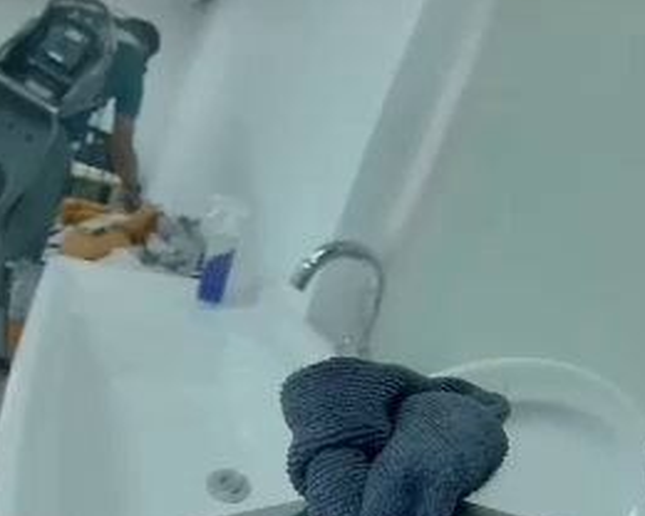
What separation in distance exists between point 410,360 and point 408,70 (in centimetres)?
63.4

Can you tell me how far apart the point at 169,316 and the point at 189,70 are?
118.20 inches

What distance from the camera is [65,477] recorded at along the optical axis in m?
0.30

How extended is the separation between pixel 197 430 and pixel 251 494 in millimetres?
155

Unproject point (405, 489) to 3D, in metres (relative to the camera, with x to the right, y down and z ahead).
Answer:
(0.018, 0.052, 0.073)

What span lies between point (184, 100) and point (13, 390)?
2958 mm

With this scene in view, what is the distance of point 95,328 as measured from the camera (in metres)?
0.64

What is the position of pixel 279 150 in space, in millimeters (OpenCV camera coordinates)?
(-133, -331, 1142)

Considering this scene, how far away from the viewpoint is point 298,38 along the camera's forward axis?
4.212 ft

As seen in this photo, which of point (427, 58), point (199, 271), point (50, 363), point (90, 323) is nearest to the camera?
point (50, 363)

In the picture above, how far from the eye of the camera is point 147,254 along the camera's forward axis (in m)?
1.44

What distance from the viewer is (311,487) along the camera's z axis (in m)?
0.08

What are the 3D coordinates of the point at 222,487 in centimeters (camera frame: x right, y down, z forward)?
(-15.7, 34.0, 49.1)

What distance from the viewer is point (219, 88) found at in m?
2.01

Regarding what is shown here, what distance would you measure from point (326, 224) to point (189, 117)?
81.11 inches

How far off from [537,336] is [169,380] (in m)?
0.68

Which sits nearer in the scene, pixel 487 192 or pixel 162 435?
pixel 162 435

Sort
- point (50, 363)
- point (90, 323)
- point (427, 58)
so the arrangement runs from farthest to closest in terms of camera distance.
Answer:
point (427, 58), point (90, 323), point (50, 363)

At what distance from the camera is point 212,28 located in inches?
112.60

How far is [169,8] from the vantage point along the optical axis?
3726 millimetres

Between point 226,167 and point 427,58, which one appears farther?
point 226,167

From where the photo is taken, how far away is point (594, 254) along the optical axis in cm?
52.1
